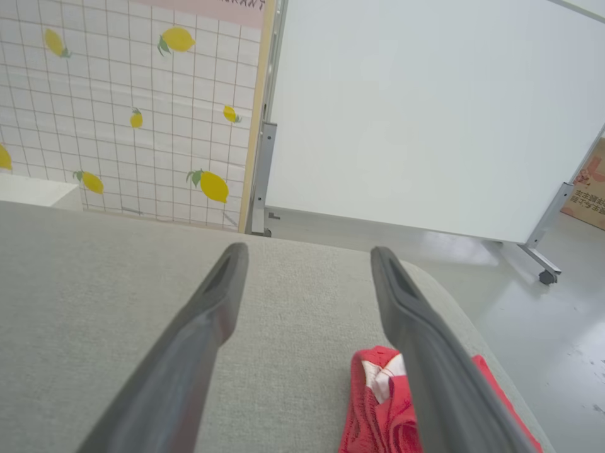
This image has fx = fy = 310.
Would you say the spot at (583, 223) lies more than 890 millimeters from where the camera is?
yes

How far is the spot at (170, 94) from me, looking through this camera?
759 millimeters

checking depth order, the spot at (510, 193) or the spot at (563, 257) nearer the camera?
the spot at (510, 193)

How far do you reckon the spot at (332, 16) is from the spot at (170, 94)?
478 millimeters

Which one's nearer, the spot at (332, 16) or the spot at (379, 425)?
the spot at (379, 425)

Check whether the distance from the camera to the spot at (370, 150) is below 2000 millimeters.
yes

Please compute the straight-line distance between the spot at (370, 150) and the spot at (379, 425).
943 millimeters

Distance between the spot at (563, 257) and the spot at (510, 193) please
507 millimeters

